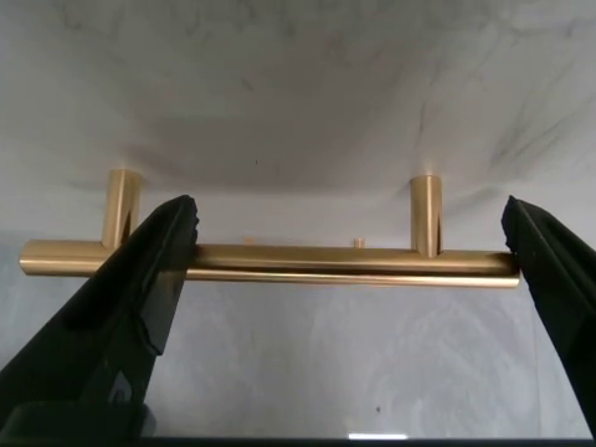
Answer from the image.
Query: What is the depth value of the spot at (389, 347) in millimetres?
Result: 513 mm
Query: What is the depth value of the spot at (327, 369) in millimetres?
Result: 514 mm
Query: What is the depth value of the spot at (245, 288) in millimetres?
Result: 535 mm
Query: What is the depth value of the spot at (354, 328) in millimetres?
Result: 518 mm
